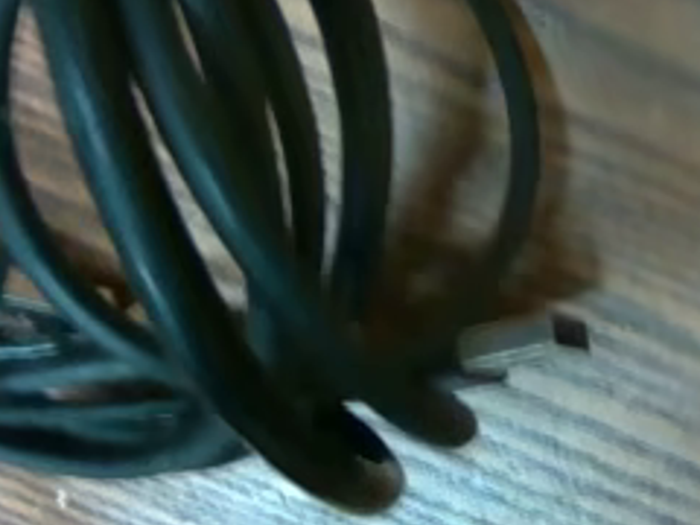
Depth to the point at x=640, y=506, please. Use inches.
I'd say 5.0 in.
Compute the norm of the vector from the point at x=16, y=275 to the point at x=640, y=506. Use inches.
Approximately 3.7 in.
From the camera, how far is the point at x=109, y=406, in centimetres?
14.0 cm, roughly.
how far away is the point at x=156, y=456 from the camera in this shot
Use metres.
0.138 m.
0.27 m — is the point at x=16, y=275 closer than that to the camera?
Yes.
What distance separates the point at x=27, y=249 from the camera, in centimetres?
Around 13.8 cm.
